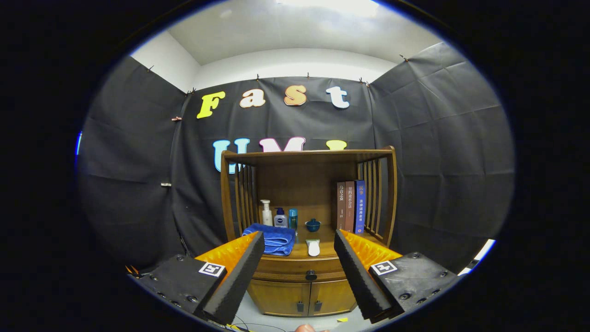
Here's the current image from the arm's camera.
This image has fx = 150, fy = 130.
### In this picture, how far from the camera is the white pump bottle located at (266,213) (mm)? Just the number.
629

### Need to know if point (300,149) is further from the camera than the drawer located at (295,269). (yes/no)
yes

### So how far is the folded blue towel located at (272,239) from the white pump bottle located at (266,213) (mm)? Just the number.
184

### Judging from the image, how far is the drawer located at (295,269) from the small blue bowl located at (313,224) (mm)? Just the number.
271

